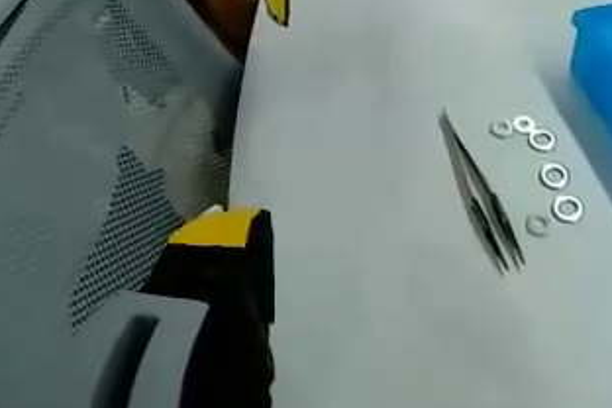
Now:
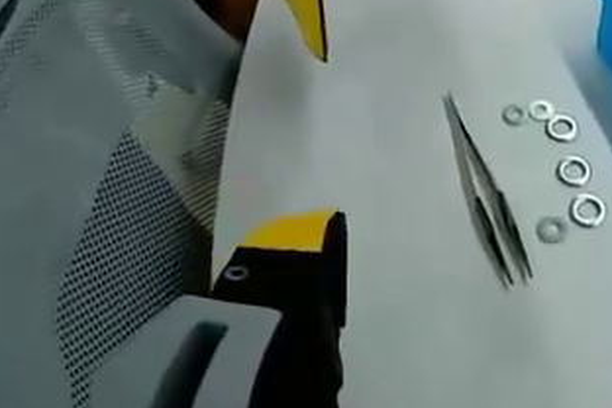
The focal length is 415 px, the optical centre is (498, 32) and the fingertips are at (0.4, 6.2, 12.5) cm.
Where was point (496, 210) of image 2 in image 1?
[490, 209]
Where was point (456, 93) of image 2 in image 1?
[449, 111]
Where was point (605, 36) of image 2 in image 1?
[578, 60]
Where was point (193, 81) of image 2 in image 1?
[197, 96]
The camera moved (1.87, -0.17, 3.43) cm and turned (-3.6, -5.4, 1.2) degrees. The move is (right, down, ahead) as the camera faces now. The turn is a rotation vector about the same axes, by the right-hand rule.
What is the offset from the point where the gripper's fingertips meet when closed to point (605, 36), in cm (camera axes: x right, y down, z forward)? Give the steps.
Match in image 1: (578, 60)
Lens distortion: too large to triangulate
Depth ≈ 27.3 cm
Right of the camera ≈ 7.2 cm
Down from the camera ≈ 0.3 cm
Offset = (right, down, depth) - fingertips = (7.2, 0.3, 27.3) - (0.4, 6.2, 12.5) = (6.8, -5.9, 14.8) cm
Between the fingers? no
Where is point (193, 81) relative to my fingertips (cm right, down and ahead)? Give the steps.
Match in image 1: (197, 96)
Lens distortion: noticeable, but triangulation still works here
Corrected for the turn = (197, 96) rotated by (3.6, 5.4, -1.2) degrees = (256, 72)
Parallax in x = 256 - 193 = 63 px
Pixels from centre = 256 - 498 = -242 px
Depth = (focal length × move right - pixels from centre × move ahead) / parallax = (415 × 1.87 - (-242) × 3.43) / 63 = (776.05 - (-830.06)) / 63 = 1606.11 / 63 = 25.5 cm
Right of the camera ≈ -23.6 cm
Down from the camera ≈ 3.8 cm
Offset = (right, down, depth) - fingertips = (-23.6, 3.8, 25.5) - (0.4, 6.2, 12.5) = (-24.0, -2.4, 13.0) cm
Between the fingers? no
